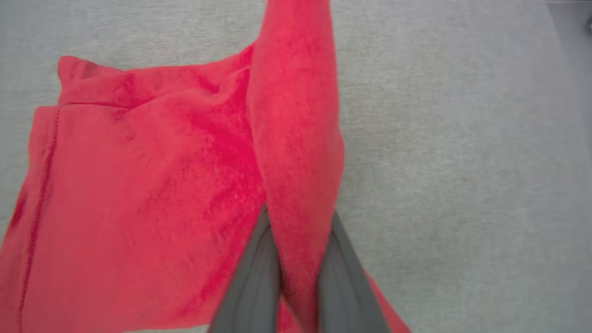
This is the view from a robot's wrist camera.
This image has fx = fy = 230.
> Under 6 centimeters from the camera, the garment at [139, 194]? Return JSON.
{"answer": false}
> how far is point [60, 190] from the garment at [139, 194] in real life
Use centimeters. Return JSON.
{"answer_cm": 5.5}
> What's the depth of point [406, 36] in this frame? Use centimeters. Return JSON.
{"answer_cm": 16.9}
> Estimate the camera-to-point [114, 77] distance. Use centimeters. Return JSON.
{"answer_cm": 14.5}
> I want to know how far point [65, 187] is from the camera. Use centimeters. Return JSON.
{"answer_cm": 13.6}
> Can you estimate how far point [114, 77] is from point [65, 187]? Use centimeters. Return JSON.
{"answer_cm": 7.7}
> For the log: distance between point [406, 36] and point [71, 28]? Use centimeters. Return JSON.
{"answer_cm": 26.1}
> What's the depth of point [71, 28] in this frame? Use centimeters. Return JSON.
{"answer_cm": 16.9}
